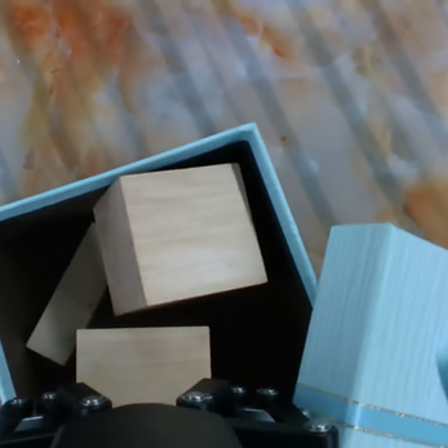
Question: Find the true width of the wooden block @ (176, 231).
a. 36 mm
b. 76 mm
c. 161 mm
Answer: b

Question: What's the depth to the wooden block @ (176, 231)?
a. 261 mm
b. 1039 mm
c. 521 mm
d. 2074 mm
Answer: a

